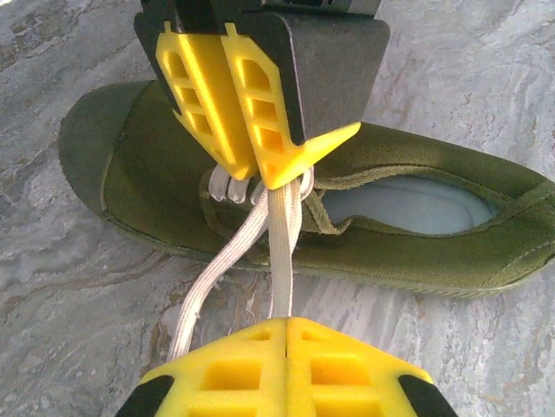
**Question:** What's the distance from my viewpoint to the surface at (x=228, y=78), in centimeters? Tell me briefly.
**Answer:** In camera coordinates, the surface at (x=228, y=78) has a depth of 13.0 cm.

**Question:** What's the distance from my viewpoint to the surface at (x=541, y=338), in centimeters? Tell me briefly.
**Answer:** In camera coordinates, the surface at (x=541, y=338) has a depth of 18.6 cm.

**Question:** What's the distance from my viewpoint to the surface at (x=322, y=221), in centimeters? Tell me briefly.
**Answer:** In camera coordinates, the surface at (x=322, y=221) has a depth of 16.8 cm.

